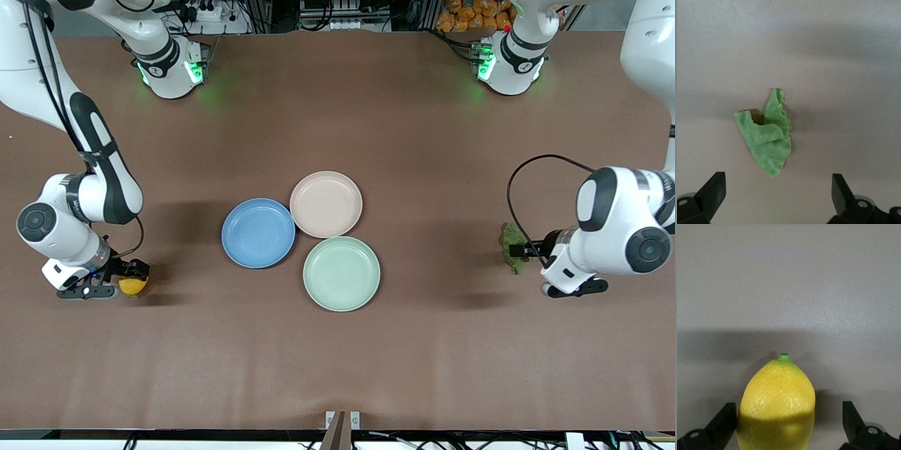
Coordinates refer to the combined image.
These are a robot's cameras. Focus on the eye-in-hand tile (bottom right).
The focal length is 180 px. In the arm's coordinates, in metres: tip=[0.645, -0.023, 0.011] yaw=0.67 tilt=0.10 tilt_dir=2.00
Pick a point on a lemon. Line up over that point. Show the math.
Lemon: pixel (776, 405)
Where the gripper would land: (789, 404)
Gap right in the image ≈ -0.007 m
Gap up in the image ≈ 0.015 m
Image right, in the arm's axes = (cos(yaw), sin(yaw)) = (cos(0.67), sin(0.67)) = (0.784, 0.621)
Image up, in the arm's axes = (-sin(yaw), cos(yaw)) = (-0.621, 0.784)
Move = gap right × image right + gap up × image up = -0.007 × (0.784, 0.621) + 0.015 × (-0.621, 0.784) = (-0.015, 0.007) m
Goal = tip + move = (0.645, -0.023) + (-0.015, 0.007) = (0.630, -0.016) m
Distance to move = √((-0.015)² + 0.007²) = 0.017 m
Lined up already (within 0.02 m)? 0.017 < 0.02, so yes
